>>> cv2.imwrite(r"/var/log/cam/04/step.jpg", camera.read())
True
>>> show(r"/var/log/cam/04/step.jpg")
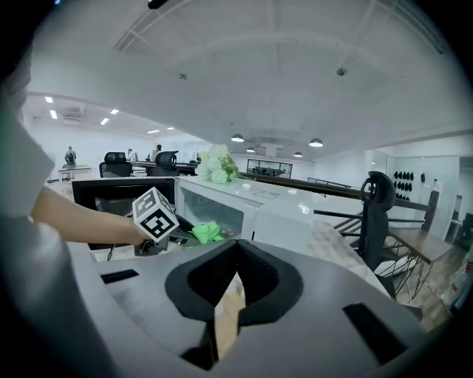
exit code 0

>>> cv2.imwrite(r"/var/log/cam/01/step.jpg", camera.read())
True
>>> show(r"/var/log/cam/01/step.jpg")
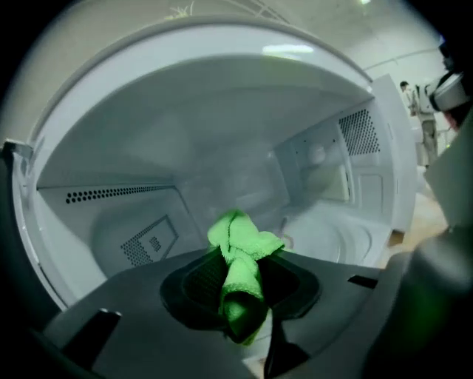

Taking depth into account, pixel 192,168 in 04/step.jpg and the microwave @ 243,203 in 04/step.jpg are 39.6in apart.
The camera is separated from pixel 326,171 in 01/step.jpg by 7.1in.
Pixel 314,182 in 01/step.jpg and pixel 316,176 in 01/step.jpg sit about 0.6in from each other.
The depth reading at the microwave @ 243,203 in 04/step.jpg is 8.9in.
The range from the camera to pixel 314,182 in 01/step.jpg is 8.6in.
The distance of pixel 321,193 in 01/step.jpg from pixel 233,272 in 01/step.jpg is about 9.2in.
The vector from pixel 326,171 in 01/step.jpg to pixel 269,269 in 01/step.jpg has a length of 7.9in.
